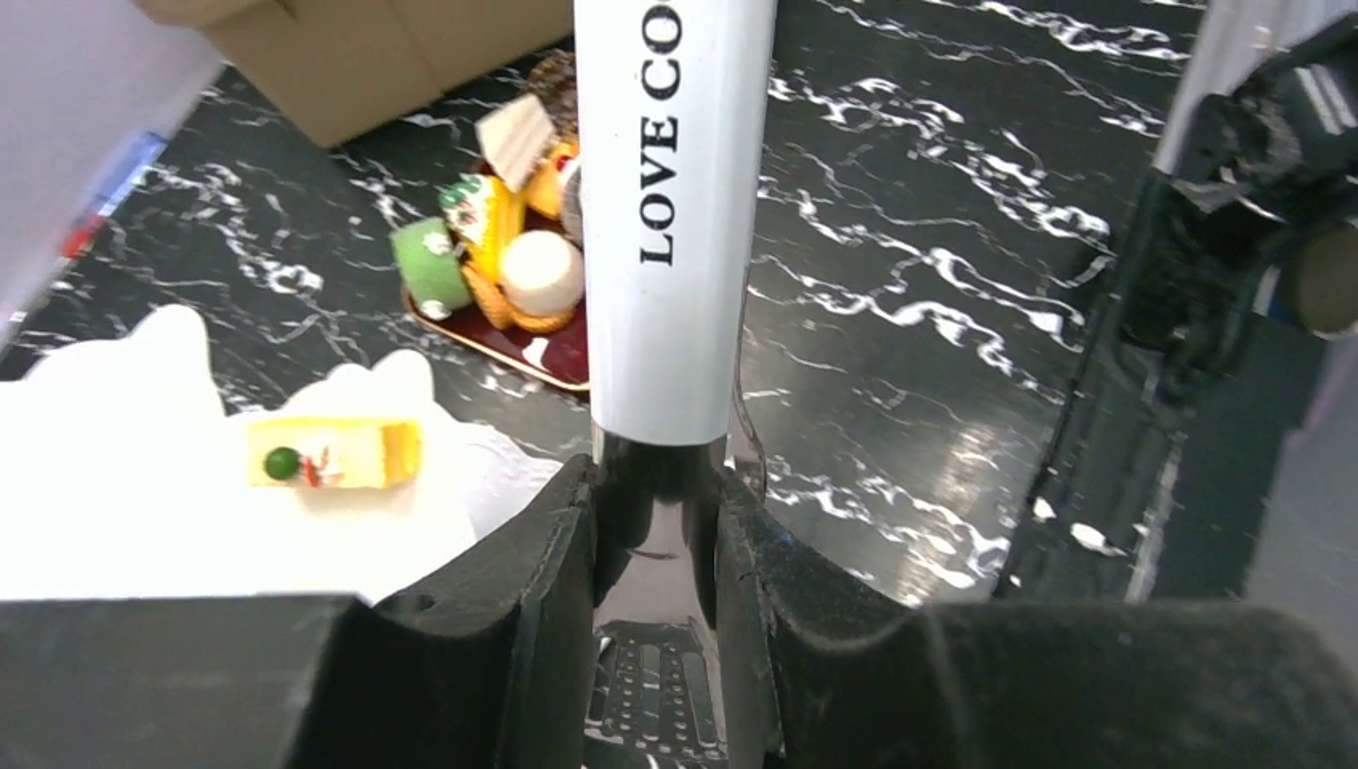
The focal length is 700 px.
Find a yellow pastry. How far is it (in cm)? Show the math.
Location: (346, 452)
Endpoints: (333, 487), (335, 418)
Apparent size = sqrt((335 - 333)^2 + (487 - 418)^2) = 69 px
Actual size: about 2.9 cm
Distance = focal length * actual size / apparent size = 700 * 2.9 / 69 = 29.4 cm
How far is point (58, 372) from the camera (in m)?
0.205
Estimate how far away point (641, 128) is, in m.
0.091
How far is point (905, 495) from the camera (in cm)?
42.6
